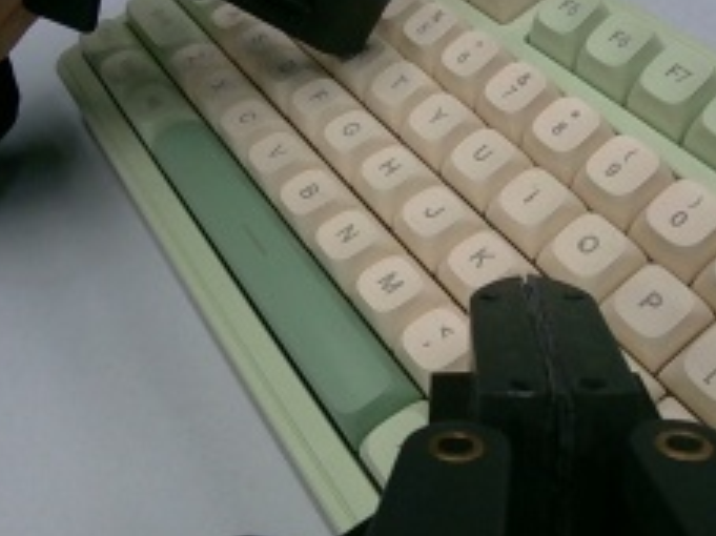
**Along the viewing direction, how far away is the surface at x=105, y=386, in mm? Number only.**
201

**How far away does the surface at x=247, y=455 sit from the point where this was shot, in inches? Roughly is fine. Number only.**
7

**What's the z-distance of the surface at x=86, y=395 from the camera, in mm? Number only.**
201

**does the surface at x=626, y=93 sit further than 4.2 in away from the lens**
Yes

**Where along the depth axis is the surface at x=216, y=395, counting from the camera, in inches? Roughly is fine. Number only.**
7

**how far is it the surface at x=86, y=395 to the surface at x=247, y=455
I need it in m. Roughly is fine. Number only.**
0.05

